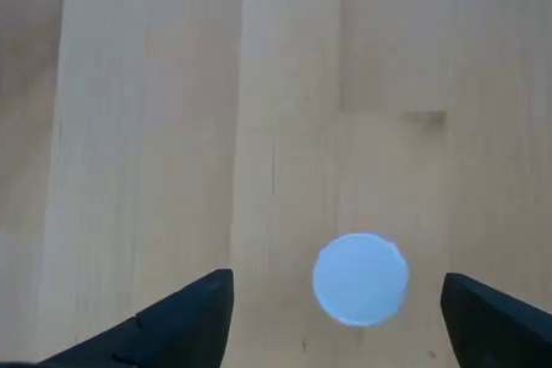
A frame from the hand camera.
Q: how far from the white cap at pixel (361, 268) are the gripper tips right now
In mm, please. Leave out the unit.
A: 9
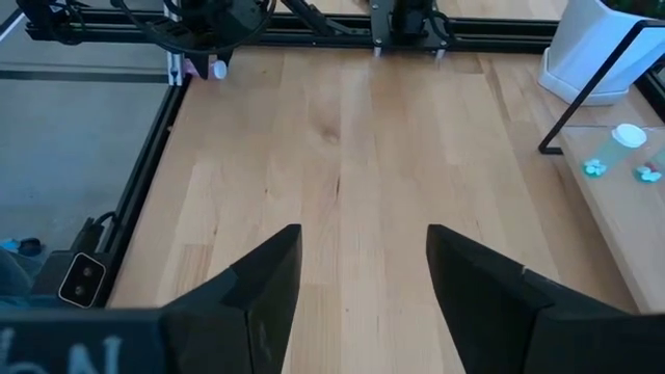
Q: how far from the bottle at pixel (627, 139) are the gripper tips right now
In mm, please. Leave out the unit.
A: 363
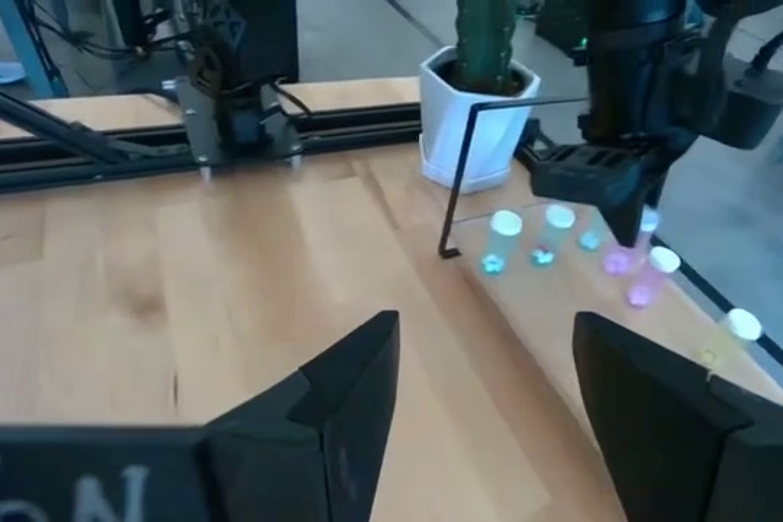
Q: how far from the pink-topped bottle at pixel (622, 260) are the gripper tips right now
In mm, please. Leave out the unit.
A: 328
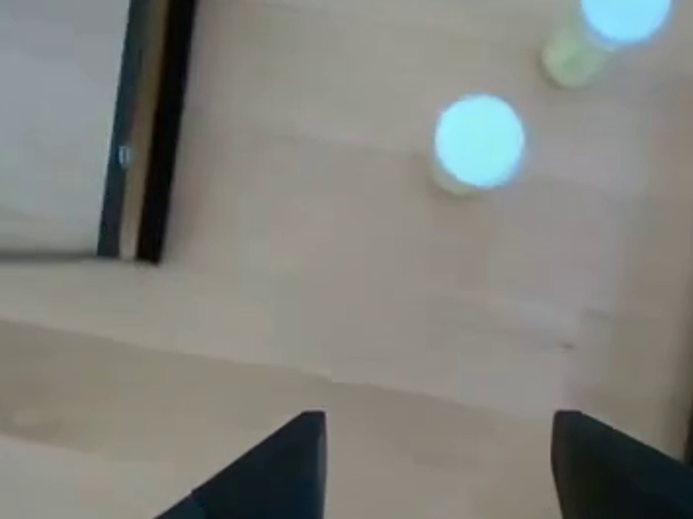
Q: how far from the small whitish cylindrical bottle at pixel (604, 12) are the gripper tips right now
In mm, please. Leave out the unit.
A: 140
